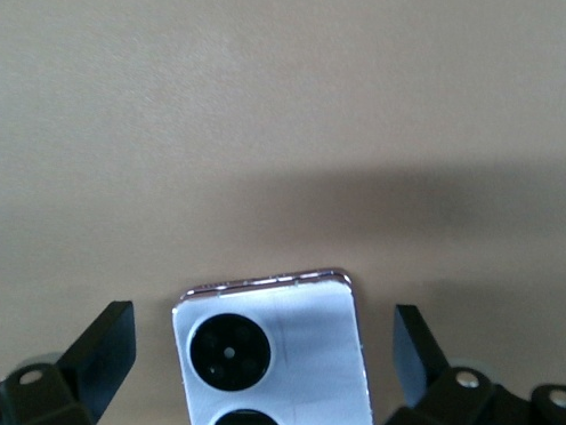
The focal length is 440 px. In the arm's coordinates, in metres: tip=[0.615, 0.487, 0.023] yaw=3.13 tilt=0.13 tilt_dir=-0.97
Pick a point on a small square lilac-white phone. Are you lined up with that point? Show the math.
Small square lilac-white phone: at (272, 347)
Going straight down, the gripper lands at: (271, 305)
Error right in the picture ≈ 0.000 m
Error up in the picture ≈ -0.017 m
Picture right, in the arm's axes = (cos(yaw), sin(yaw)) = (cos(3.13), sin(3.13)) = (-1.000, 0.012)
Picture up, in the arm's axes = (-sin(yaw), cos(yaw)) = (-0.012, -1.000)
Move = error right × picture right + error up × picture up = 0.000 × (-1.000, 0.012) + (-0.017) × (-0.012, -1.000) = (0.000, 0.017) m
New position = tip + move = (0.615, 0.487) + (0.000, 0.017) = (0.615, 0.504) m
Length of the move = √(0.000² + 0.017²) = 0.017 m
Lined up (within 0.02 m)? 0.017 < 0.02, so yes
